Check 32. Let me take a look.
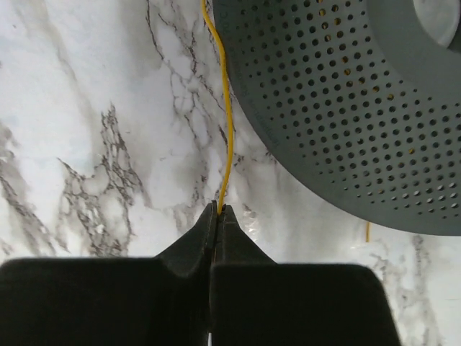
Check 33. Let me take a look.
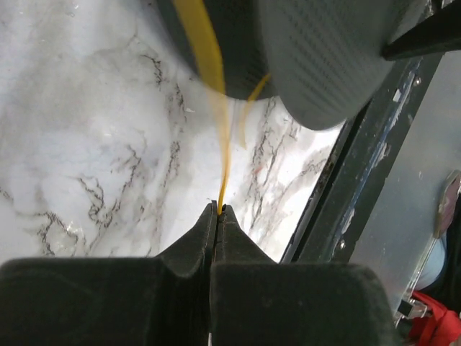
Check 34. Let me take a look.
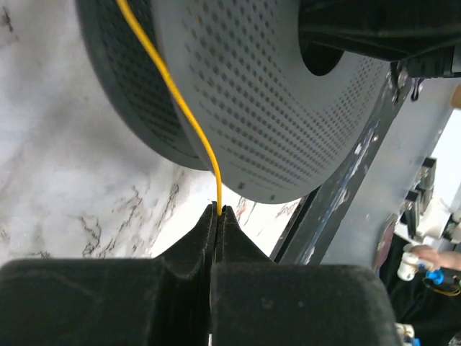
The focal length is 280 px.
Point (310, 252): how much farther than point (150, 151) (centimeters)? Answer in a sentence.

Point (310, 252) sits 23.0 centimetres further back.

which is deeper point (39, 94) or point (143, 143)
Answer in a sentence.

I think point (143, 143).

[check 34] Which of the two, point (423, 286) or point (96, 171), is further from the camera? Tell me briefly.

Point (423, 286), I'd say.

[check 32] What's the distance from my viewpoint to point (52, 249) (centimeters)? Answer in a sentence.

I'd say 22.2 centimetres.

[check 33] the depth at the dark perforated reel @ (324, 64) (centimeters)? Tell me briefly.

Estimated at 15.4 centimetres.

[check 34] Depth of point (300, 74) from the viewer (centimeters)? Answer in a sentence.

It's 13.8 centimetres away.

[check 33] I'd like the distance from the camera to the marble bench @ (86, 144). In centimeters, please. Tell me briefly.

About 15.2 centimetres from the camera.

